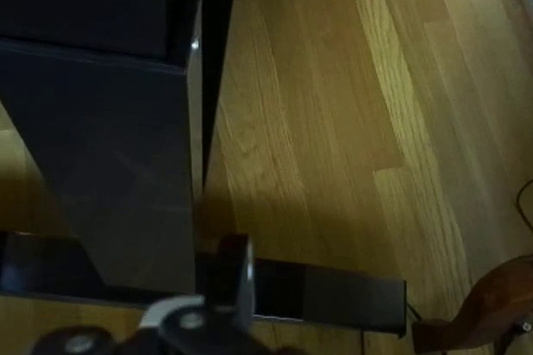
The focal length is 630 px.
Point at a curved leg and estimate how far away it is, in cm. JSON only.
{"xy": [529, 284], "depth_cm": 56.5}
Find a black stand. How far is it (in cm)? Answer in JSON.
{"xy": [114, 148], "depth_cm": 38.8}
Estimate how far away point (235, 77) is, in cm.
104.7
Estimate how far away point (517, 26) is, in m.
1.177
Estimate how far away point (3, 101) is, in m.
0.342
